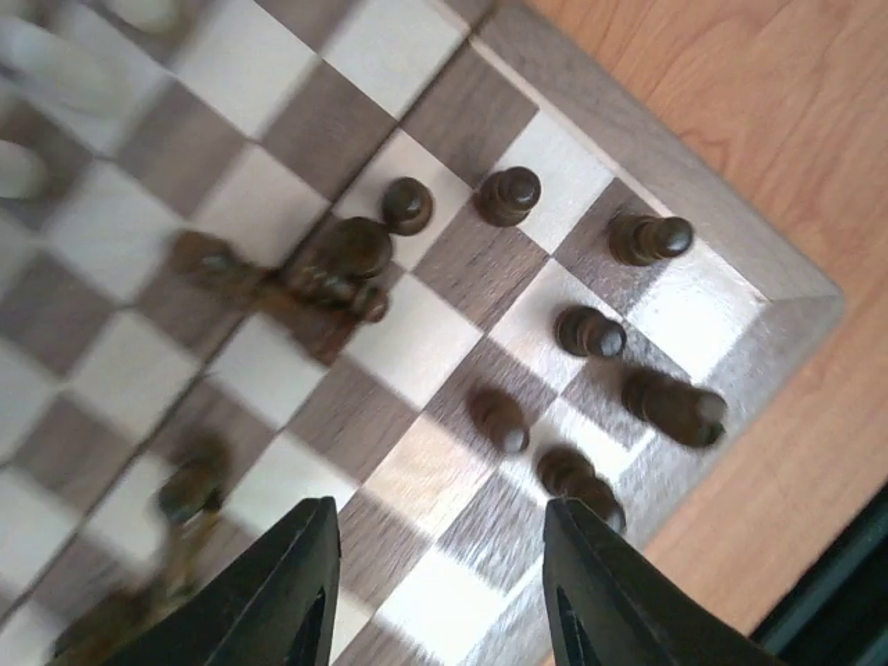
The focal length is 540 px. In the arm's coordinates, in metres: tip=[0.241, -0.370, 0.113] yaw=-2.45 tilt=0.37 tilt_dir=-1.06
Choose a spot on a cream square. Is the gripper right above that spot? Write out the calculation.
Cream square: pixel (423, 339)
Spot straight below the gripper: (427, 430)
Offset right in the image ≈ 0.000 m
Offset up in the image ≈ 0.028 m
Image right, in the arm's axes = (cos(yaw), sin(yaw)) = (cos(-2.45), sin(-2.45)) = (-0.770, -0.638)
Image up, in the arm's axes = (-sin(yaw), cos(yaw)) = (0.638, -0.770)
Move = offset right · image right + offset up · image up = 0.000 · (-0.770, -0.638) + 0.028 · (0.638, -0.770) = (0.018, -0.022) m
Goal = tip + move = (0.241, -0.370) + (0.018, -0.022) = (0.259, -0.392) m
Length of the move = √(0.018² + (-0.022)²) = 0.028 m
Lined up (within 0.02 m)? 0.028 ≥ 0.02, so no
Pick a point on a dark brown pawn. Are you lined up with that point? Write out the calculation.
Dark brown pawn: pixel (584, 332)
Spot straight below the gripper: (427, 430)
Offset right in the image ≈ 0.041 m
Offset up in the image ≈ 0.031 m
Image right, in the arm's axes = (cos(yaw), sin(yaw)) = (cos(-2.45), sin(-2.45)) = (-0.770, -0.638)
Image up, in the arm's axes = (-sin(yaw), cos(yaw)) = (0.638, -0.770)
Move = offset right · image right + offset up · image up = 0.041 · (-0.770, -0.638) + 0.031 · (0.638, -0.770) = (-0.012, -0.050) m
Goal = tip + move = (0.241, -0.370) + (-0.012, -0.050) = (0.229, -0.420) m
Length of the move = √((-0.012)² + (-0.050)²) = 0.051 m
Lined up (within 0.02 m)? 0.051 ≥ 0.02, so no
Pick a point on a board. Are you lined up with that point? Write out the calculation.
Board: pixel (272, 117)
Spot straight below the gripper: (427, 430)
Offset right in the image ≈ -0.043 m
Offset up in the image ≈ 0.092 m
Image right, in the arm's axes = (cos(yaw), sin(yaw)) = (cos(-2.45), sin(-2.45)) = (-0.770, -0.638)
Image up, in the arm's axes = (-sin(yaw), cos(yaw)) = (0.638, -0.770)
Move = offset right · image right + offset up · image up = -0.043 · (-0.770, -0.638) + 0.092 · (0.638, -0.770) = (0.092, -0.043) m
Goal = tip + move = (0.241, -0.370) + (0.092, -0.043) = (0.333, -0.413) m
Length of the move = √(0.092² + (-0.043)²) = 0.102 m
Lined up (within 0.02 m)? 0.102 ≥ 0.02, so no
